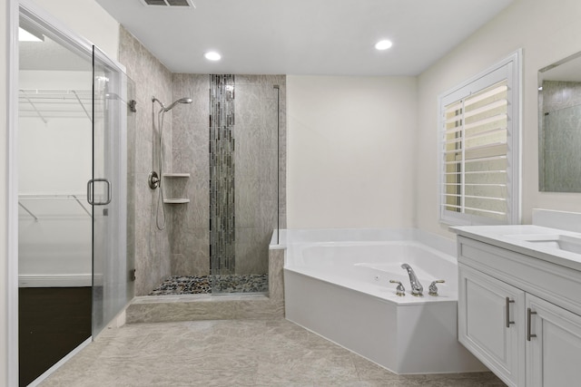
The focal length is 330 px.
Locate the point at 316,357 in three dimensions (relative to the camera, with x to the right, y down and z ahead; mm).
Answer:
(175, 1109, 2256)

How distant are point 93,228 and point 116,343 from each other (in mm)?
896

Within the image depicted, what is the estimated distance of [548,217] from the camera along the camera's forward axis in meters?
1.90

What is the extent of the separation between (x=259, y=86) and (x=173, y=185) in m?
1.52

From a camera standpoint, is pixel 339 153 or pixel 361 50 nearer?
pixel 361 50

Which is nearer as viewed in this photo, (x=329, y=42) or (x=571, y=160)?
(x=571, y=160)

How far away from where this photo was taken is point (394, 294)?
223cm

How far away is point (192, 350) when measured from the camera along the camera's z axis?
2365mm

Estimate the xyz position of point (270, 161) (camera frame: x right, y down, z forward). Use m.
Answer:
(-0.17, -0.28, 2.96)

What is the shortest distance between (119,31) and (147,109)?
0.70m

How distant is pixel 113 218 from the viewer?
2.47 m

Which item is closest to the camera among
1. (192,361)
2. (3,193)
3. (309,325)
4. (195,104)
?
(3,193)

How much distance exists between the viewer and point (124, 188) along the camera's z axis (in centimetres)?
263

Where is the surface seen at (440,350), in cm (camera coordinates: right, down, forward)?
(93, 97, 207)

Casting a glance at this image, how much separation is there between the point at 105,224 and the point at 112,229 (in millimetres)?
97

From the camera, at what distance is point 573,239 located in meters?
1.62

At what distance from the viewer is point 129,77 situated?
107 inches

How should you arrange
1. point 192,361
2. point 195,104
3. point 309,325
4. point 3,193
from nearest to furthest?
point 3,193, point 192,361, point 309,325, point 195,104

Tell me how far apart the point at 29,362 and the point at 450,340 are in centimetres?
264

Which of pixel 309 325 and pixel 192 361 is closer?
pixel 192 361

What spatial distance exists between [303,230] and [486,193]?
181cm

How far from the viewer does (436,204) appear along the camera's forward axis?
331 cm

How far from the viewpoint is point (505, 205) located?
7.57 ft
